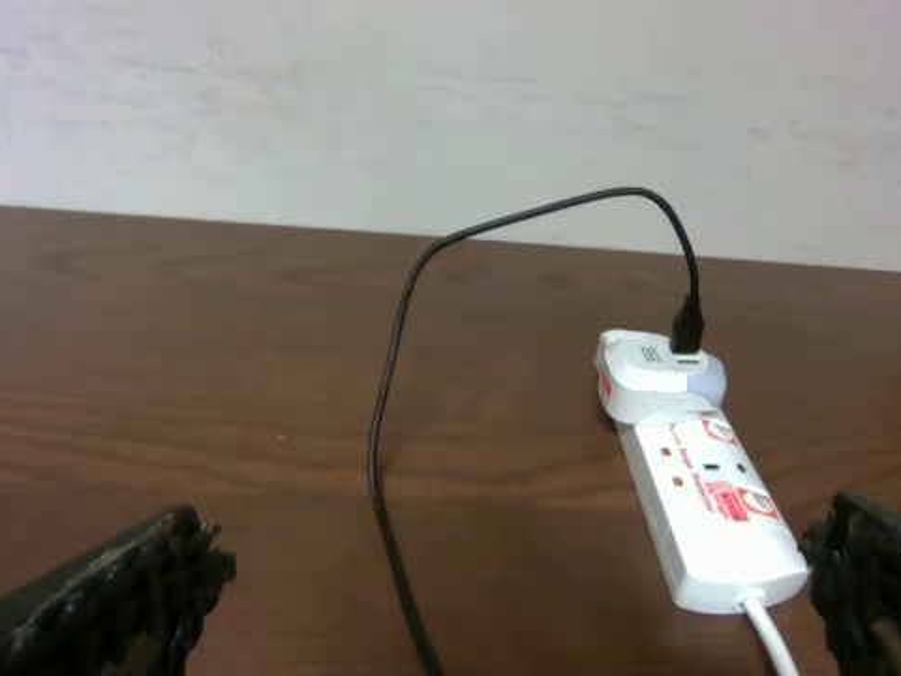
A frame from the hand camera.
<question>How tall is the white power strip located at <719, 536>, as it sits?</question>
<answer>~2.7 centimeters</answer>
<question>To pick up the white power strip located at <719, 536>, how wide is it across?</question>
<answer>~6.5 centimeters</answer>
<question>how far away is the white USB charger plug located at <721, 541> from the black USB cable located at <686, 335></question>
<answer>~11.7 centimeters</answer>
